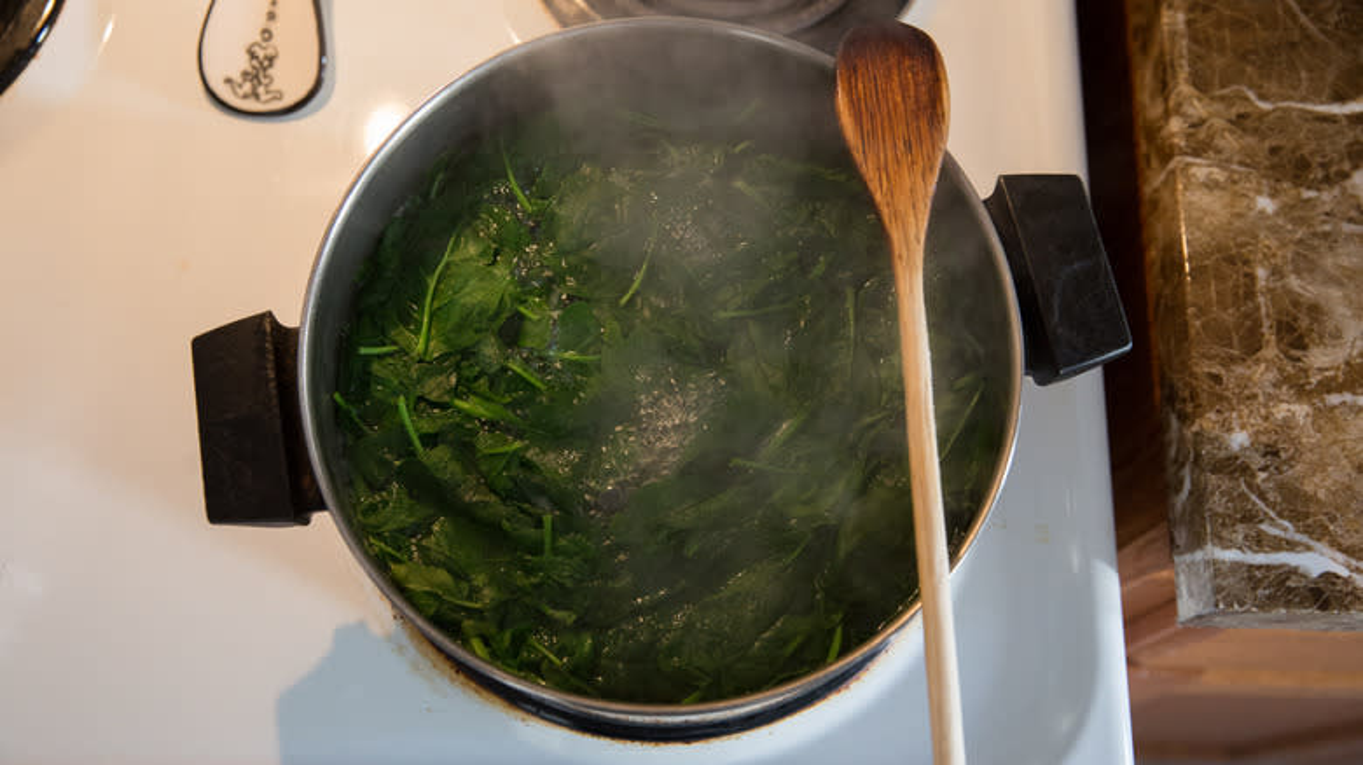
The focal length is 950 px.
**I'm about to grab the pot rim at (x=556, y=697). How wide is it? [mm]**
About 248 millimeters

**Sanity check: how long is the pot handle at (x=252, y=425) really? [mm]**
About 69 millimeters

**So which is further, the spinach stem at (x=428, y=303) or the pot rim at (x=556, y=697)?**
The spinach stem

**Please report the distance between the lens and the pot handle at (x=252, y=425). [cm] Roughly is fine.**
About 32 centimeters

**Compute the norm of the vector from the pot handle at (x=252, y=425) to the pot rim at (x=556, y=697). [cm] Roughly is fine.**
About 14 centimeters

